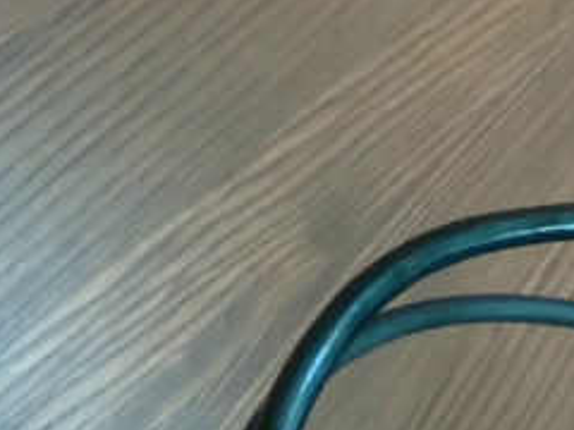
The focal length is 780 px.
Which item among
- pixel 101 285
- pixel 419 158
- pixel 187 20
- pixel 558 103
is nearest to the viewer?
pixel 101 285

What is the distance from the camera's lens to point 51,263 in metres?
0.357

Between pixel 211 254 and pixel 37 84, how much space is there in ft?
0.394

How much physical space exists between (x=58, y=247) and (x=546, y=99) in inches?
13.46

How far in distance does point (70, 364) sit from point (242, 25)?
8.32 inches

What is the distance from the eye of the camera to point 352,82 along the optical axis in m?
0.464

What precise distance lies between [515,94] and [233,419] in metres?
0.290

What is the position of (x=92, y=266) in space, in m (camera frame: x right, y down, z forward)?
(-0.092, 0.024, 0.365)

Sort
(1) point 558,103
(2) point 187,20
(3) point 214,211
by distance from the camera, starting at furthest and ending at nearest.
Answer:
(1) point 558,103
(2) point 187,20
(3) point 214,211

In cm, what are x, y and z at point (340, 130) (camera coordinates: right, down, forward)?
(3.0, -4.9, 45.0)

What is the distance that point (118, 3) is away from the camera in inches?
16.19

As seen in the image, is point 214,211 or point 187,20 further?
point 187,20

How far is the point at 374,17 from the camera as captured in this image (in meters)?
0.485

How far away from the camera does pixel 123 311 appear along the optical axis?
365 millimetres

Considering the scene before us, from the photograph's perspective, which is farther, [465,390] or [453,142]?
[453,142]

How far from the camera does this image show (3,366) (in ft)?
1.100

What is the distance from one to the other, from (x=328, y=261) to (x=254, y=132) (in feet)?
0.265

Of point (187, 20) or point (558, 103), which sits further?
point (558, 103)

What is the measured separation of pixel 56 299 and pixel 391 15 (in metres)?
0.274

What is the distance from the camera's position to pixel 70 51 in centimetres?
39.2

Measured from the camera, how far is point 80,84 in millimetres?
389

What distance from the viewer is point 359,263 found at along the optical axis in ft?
1.405

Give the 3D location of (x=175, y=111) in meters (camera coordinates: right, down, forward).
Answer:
(-0.059, -0.054, 0.408)
